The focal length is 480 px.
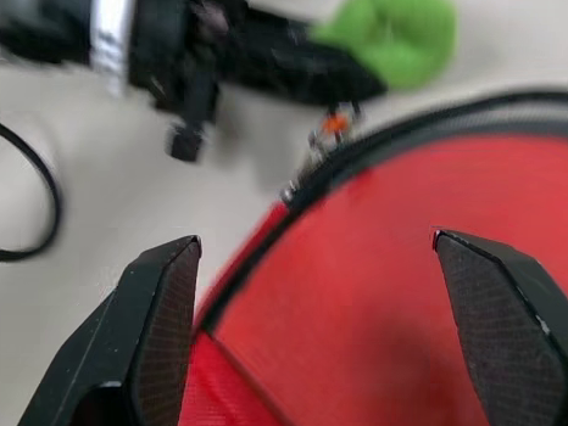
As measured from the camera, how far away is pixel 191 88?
199mm

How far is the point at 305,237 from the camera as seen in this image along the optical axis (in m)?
0.179

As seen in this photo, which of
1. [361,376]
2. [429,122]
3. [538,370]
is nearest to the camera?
[538,370]

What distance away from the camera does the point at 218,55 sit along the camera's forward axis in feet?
0.665

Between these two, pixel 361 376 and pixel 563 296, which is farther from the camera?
pixel 361 376

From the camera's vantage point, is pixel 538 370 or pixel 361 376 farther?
pixel 361 376

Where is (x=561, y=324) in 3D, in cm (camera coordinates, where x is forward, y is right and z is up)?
(6.8, 3.9, -1.6)

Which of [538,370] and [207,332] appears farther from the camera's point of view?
[207,332]

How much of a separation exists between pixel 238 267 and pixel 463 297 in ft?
0.326

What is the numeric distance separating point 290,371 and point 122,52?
13.7 cm

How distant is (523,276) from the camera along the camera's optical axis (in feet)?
0.254

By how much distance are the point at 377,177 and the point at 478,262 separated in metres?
0.104

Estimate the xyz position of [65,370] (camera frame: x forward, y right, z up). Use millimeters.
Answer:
(63, -29, -21)

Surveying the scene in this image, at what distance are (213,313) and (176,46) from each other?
0.105 m

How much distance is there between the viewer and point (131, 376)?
6.1cm

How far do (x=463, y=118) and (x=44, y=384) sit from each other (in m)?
0.180

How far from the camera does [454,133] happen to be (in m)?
0.192

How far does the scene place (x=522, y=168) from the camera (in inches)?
6.91

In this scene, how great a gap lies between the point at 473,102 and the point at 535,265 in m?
0.133

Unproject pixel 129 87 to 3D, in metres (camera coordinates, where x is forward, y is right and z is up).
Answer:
(0.206, -0.068, 0.056)

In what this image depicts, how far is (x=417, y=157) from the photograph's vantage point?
190 millimetres

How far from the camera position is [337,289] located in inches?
6.44

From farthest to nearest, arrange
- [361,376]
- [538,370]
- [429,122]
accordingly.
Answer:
[429,122] > [361,376] > [538,370]
